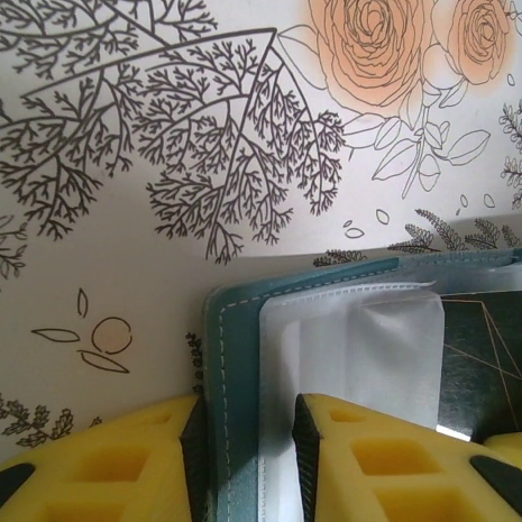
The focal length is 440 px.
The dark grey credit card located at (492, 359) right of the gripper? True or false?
True
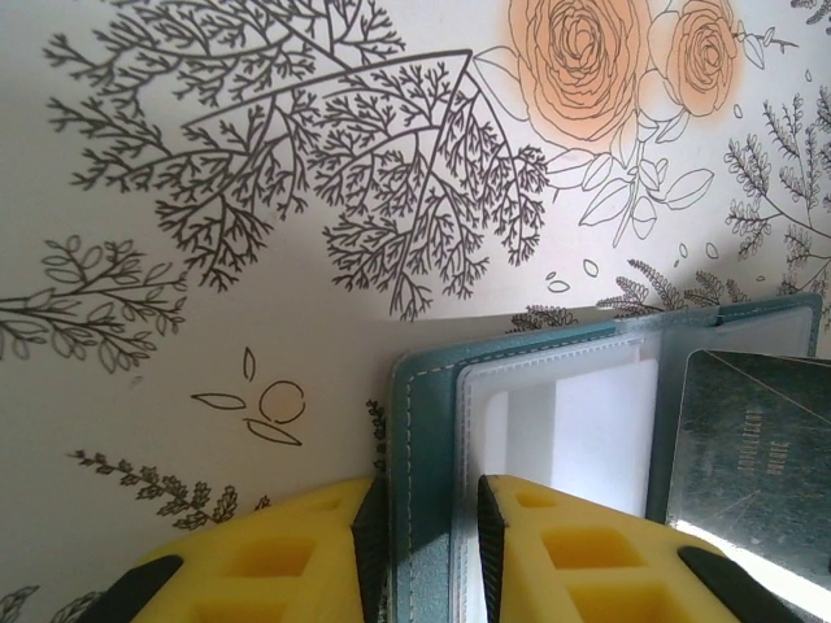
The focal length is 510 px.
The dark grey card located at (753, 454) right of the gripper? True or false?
True
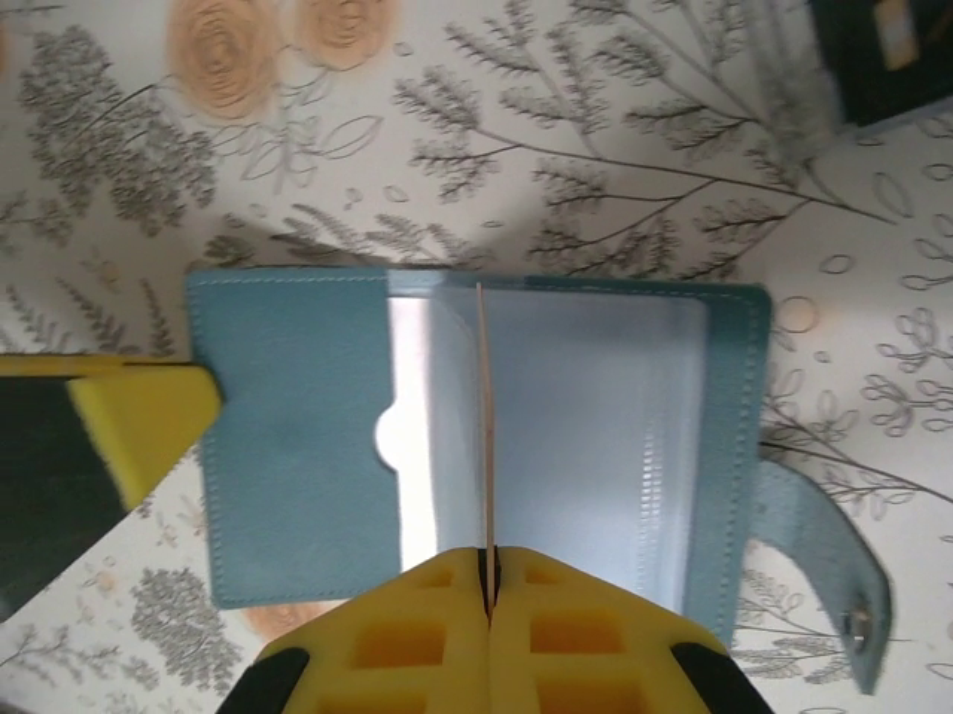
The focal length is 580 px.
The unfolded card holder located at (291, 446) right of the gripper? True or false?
False
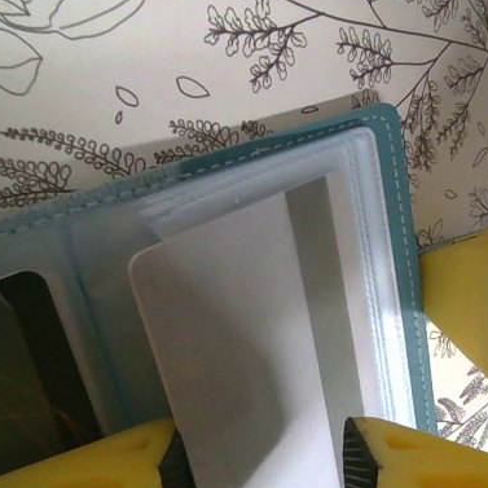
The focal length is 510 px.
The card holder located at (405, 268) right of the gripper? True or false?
True
